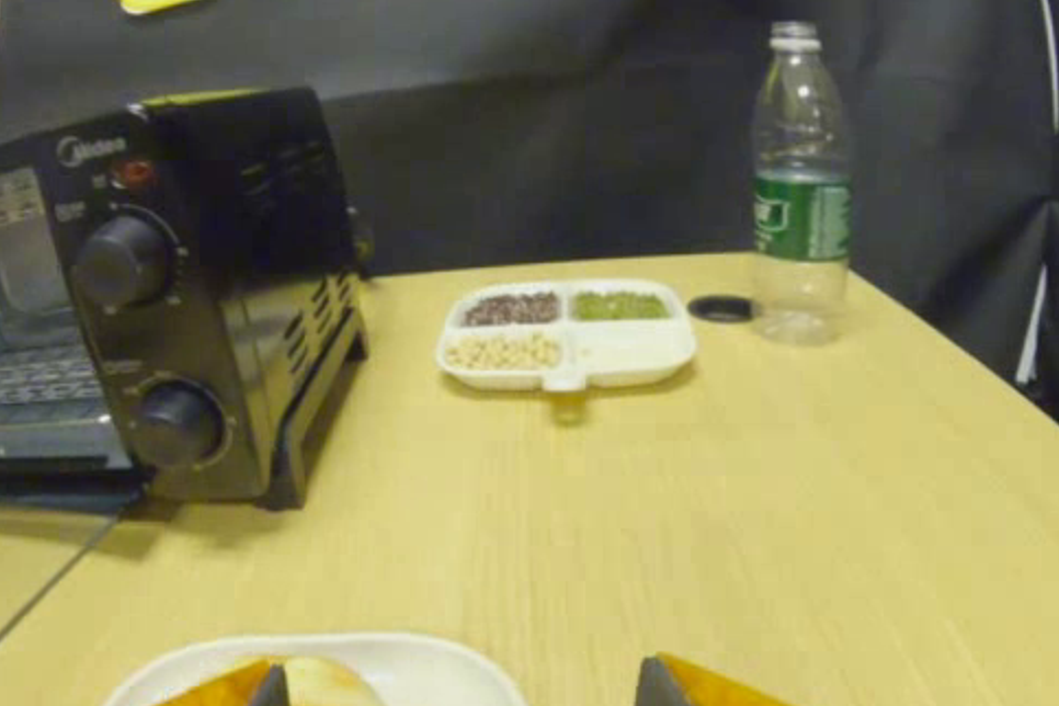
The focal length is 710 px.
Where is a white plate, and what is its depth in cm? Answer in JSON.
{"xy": [615, 351], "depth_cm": 39.8}
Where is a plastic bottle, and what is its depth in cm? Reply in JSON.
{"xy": [801, 132], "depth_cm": 33.6}
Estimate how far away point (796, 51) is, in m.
0.319
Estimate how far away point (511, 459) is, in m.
0.335
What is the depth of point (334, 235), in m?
0.424
